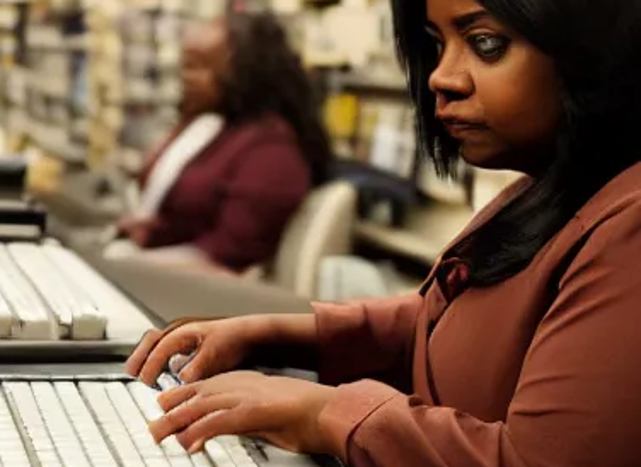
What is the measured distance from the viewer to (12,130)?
813 centimetres

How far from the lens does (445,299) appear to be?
1.23 meters

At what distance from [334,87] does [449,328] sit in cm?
507

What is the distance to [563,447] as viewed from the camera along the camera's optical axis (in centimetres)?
90

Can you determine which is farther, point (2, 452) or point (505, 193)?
point (505, 193)

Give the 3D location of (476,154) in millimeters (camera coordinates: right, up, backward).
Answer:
(146, 74, -1100)

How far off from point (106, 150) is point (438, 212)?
3572 millimetres

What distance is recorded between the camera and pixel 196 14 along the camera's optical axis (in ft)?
24.3

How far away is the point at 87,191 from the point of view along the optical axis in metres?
8.28

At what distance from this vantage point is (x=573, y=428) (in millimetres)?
900

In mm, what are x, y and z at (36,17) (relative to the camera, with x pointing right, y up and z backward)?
(-2118, 1610, -8850)

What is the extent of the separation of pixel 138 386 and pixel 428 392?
284mm

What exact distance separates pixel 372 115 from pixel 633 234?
4942mm

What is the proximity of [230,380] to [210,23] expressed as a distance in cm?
359

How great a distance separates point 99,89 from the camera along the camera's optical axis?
8502mm

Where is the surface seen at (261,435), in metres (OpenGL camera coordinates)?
(-0.05, -0.17, -1.03)

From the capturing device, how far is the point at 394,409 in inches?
38.6

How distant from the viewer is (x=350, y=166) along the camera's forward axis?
18.5ft

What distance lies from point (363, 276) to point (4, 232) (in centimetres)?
241

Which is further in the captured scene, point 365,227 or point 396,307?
point 365,227

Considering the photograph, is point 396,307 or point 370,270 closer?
point 396,307

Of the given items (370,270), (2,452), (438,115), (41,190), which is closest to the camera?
(2,452)

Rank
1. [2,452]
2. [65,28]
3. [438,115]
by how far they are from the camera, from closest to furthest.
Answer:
[2,452] < [438,115] < [65,28]
